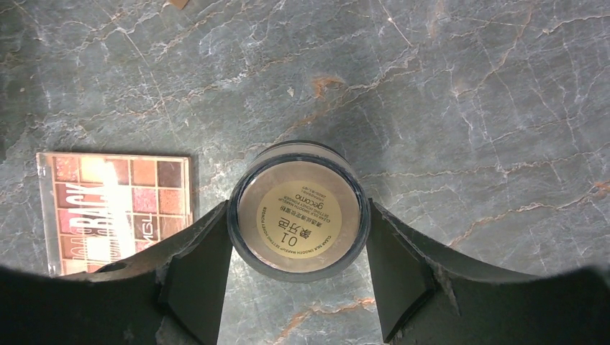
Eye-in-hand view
I want to know how far point (x=533, y=161) is from point (x=203, y=45).
[1] 34.1 centimeters
[2] 21.8 centimeters
2
Would point (x=347, y=215) be more than 20 centimeters from the camera in this shot?
[1] No
[2] Yes
1
Can you measure point (x=358, y=219) to point (x=347, y=215)? (Unit: cm)
0.5 centimeters
How long would a straight line from point (x=524, y=121) to point (x=429, y=130) be?
[1] 10.9 centimeters
[2] 5.5 centimeters
[3] 21.4 centimeters
[4] 42.0 centimeters
2
Work out how far point (x=203, y=45) is from the camera's viewpoint.
[1] 19.8 centimeters
[2] 13.4 centimeters
1
